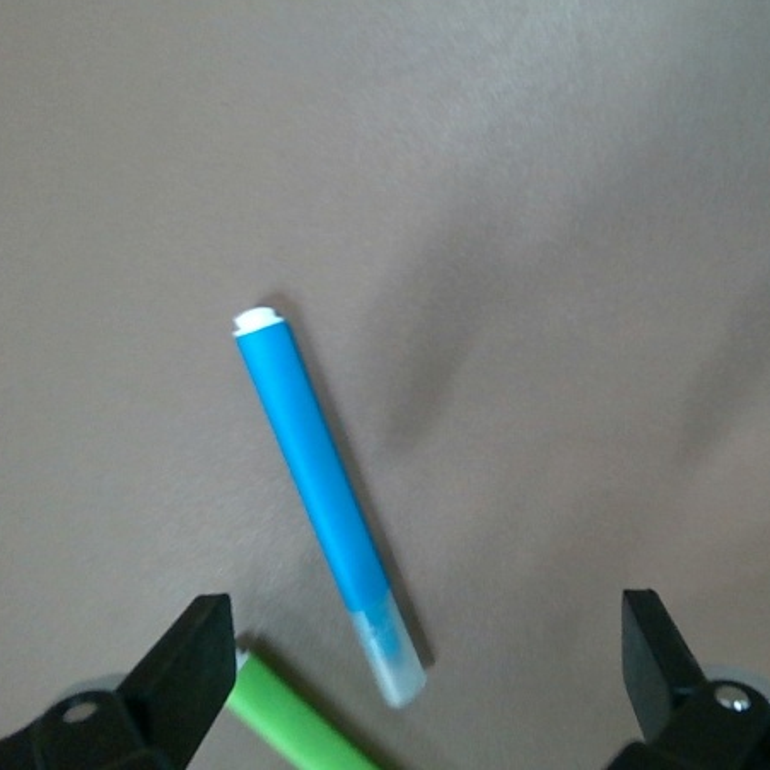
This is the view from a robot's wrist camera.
- Would a move to the left bring the gripper in line with the blue marker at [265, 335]? True or false?
- true
- How far must you still advance to be level with the blue marker?
- about 35 mm
